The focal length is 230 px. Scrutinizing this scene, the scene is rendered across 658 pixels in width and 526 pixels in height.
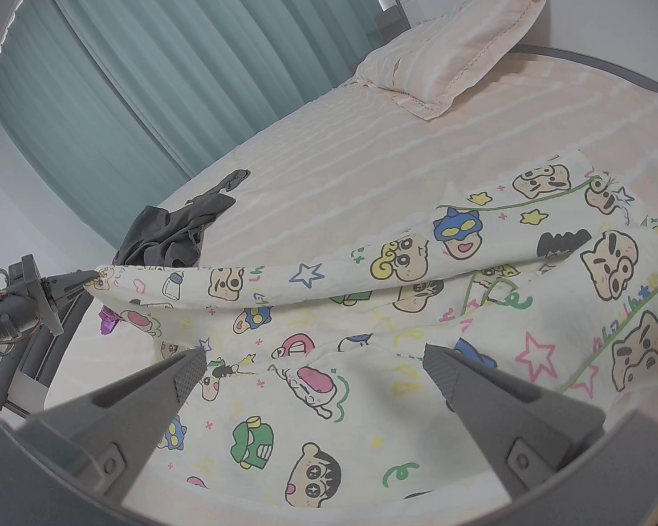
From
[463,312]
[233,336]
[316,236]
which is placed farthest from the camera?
[316,236]

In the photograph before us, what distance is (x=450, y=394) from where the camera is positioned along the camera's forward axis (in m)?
0.080

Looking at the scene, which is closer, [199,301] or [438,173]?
[199,301]

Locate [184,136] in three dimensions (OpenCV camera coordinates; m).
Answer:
(-1.019, -0.882, 1.290)

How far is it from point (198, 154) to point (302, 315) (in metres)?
1.707

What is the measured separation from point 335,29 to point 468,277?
1635 millimetres

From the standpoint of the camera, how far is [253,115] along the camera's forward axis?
1266 millimetres

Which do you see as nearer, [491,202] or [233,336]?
[491,202]

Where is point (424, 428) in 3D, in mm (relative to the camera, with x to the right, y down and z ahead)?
(56, 97, 115)

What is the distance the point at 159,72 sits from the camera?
940mm

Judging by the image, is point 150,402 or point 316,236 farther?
point 316,236

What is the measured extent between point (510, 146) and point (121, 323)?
85.0cm

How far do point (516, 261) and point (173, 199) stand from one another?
153.2 cm

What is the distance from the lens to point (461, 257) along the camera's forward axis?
0.158 m

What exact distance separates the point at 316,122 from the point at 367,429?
0.767 meters

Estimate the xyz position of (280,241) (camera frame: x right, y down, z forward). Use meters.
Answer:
(-0.070, -0.030, 0.322)

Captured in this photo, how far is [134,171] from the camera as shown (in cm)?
137.7

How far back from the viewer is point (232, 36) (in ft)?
2.917

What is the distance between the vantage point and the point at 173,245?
401 millimetres

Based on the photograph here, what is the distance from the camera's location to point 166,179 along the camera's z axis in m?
1.479

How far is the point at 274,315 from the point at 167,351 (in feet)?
0.653

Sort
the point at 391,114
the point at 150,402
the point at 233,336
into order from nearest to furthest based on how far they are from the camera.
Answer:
1. the point at 150,402
2. the point at 233,336
3. the point at 391,114

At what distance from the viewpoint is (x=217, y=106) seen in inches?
46.78
